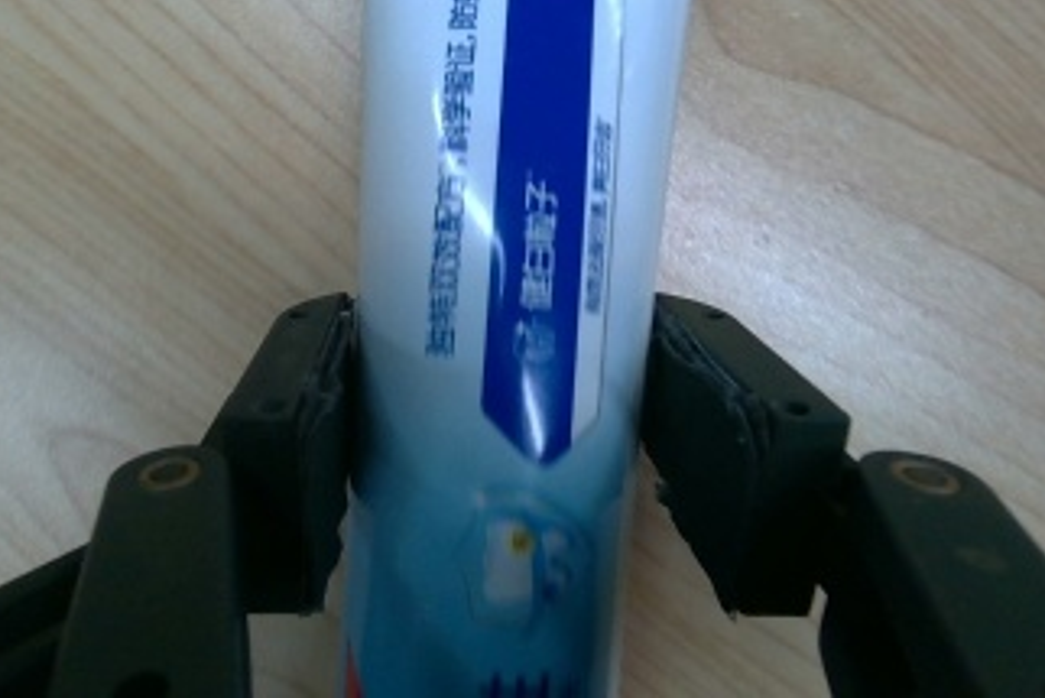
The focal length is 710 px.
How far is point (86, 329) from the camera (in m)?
0.121
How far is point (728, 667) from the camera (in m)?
0.115
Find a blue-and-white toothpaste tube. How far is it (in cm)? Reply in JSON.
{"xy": [527, 8], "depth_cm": 7.2}
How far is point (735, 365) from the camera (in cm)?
7.6
